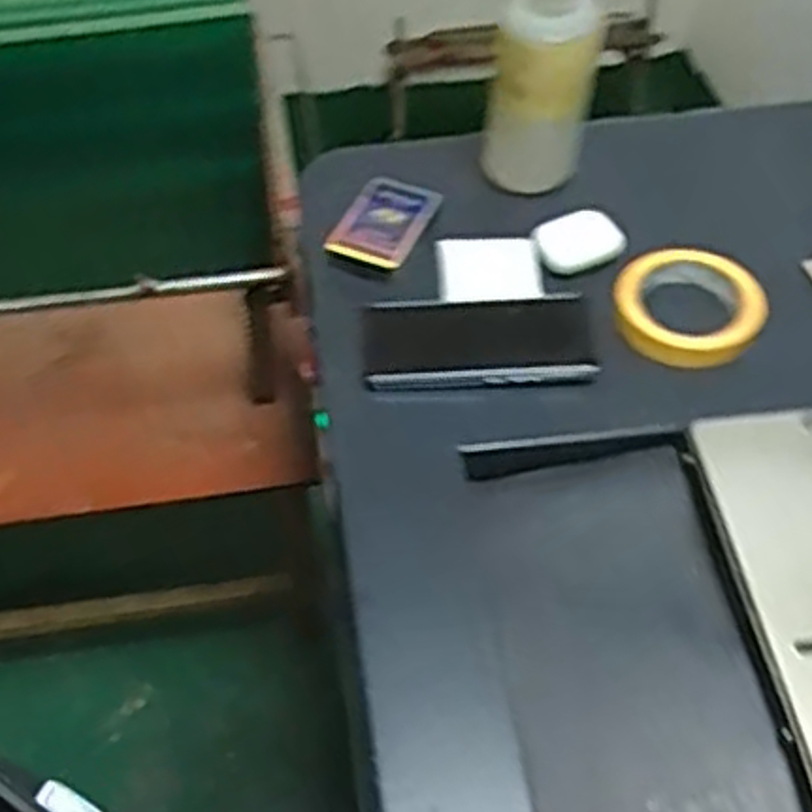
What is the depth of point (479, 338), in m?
0.777
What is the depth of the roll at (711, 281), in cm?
77.9
